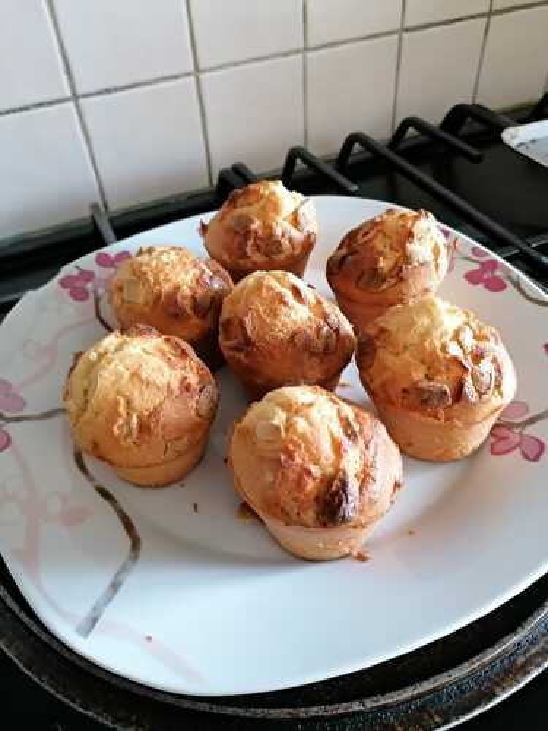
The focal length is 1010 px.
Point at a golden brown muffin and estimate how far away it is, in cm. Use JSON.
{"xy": [314, 470], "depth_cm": 40.3}
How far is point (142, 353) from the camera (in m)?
0.441
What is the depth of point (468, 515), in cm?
43.1
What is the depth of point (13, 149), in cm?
54.0
